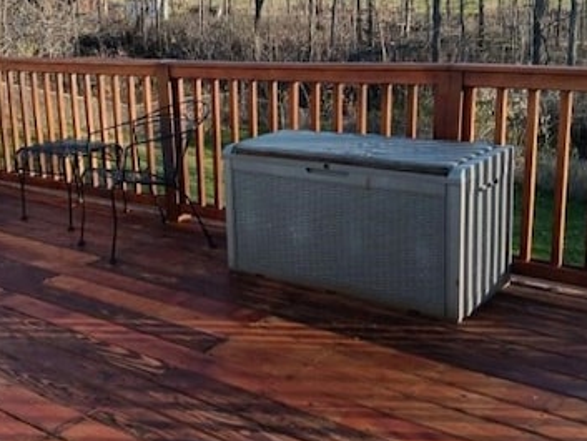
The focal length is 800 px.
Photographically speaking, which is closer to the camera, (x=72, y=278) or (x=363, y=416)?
(x=363, y=416)

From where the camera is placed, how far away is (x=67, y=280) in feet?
11.9

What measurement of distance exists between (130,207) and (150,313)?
1.72 m

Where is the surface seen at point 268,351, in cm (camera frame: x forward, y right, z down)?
(291, -9, 47)

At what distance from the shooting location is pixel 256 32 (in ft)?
40.0

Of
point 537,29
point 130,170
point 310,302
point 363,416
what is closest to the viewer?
point 363,416

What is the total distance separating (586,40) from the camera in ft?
34.6

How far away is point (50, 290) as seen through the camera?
3493 millimetres

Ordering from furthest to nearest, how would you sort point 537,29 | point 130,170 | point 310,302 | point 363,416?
point 537,29
point 130,170
point 310,302
point 363,416

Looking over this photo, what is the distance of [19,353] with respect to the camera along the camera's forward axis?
2874mm

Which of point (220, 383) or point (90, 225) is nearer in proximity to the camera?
point (220, 383)

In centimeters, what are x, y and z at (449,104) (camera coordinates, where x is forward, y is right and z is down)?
(349, 66, -50)

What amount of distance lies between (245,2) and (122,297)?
10.4m

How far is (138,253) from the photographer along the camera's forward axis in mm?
3996

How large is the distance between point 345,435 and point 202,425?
0.42 m

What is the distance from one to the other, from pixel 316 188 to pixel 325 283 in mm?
408

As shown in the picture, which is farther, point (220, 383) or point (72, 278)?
point (72, 278)

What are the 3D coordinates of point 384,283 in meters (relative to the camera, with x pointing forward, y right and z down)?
(3.26, 0.36, 0.25)

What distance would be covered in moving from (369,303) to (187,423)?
3.71ft

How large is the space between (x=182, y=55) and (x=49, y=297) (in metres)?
10.2

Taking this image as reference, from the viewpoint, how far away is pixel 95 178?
16.8 feet

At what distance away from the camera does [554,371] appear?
9.17 feet

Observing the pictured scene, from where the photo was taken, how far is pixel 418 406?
2.55m
